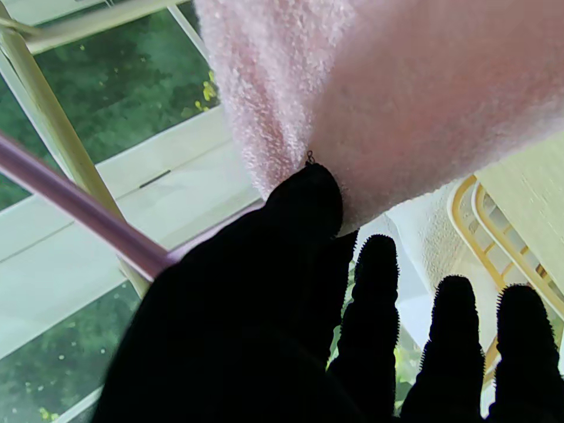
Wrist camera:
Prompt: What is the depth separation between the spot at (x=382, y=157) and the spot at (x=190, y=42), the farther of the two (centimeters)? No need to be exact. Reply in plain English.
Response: About 38 cm further away.

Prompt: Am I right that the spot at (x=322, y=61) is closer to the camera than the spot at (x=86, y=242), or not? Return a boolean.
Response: true

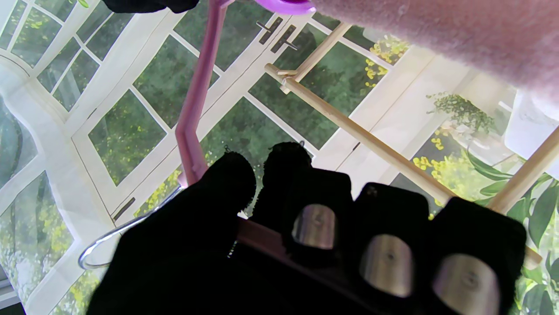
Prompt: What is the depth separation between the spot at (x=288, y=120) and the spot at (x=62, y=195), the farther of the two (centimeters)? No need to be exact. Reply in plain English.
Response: About 9 cm further away.

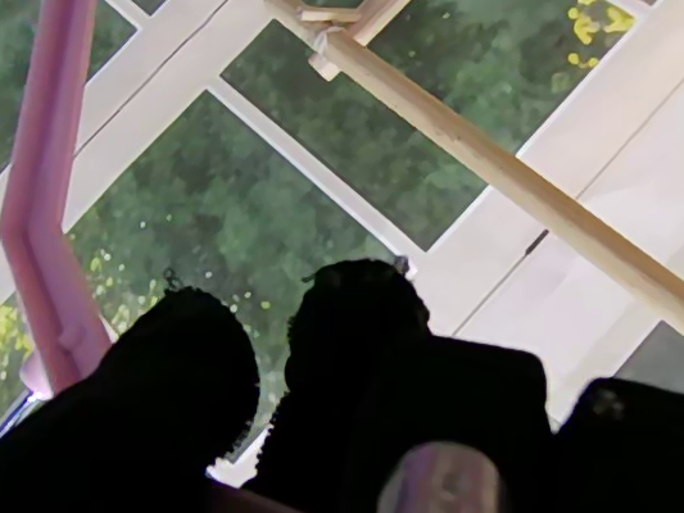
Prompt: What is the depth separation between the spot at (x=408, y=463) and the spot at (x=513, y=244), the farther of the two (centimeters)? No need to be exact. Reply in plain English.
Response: About 39 cm further away.

